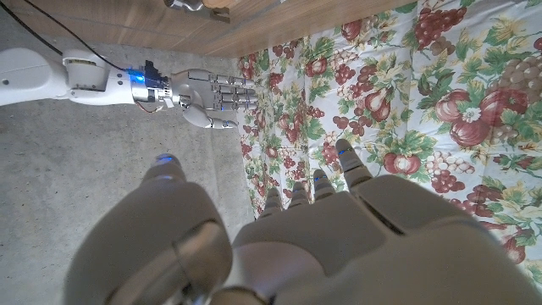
**Question:** What's the camera depth reading for the surface at <425, 45> (inches)?
**Answer:** 18.4 inches

**Question:** Measure the surface at <457, 19> to the surface at <147, 100>, straight line. Report lengths in inches.
**Answer:** 27.0 inches

**Question:** Can you estimate how far the surface at <396, 109> is from the surface at <425, 45> (inches)?
**Answer:** 6.0 inches

**Question:** Which lies at the greater depth: the surface at <423, 146> or the surface at <147, 100>?
**Answer:** The surface at <423, 146>

**Question:** Please tell me the depth of the surface at <396, 109> as seen from the camera. Report lengths in inches.
**Answer:** 21.7 inches

**Question:** Report the depth value at the surface at <449, 91>. Report lengths in inches.
**Answer:** 17.2 inches

**Question:** Distance of the surface at <457, 19> from camera < 10 inches? Answer yes or no.
**Answer:** No

**Question:** I want to know how far the surface at <279, 22> is from the camera. Report lengths in inches.
**Answer:** 20.3 inches

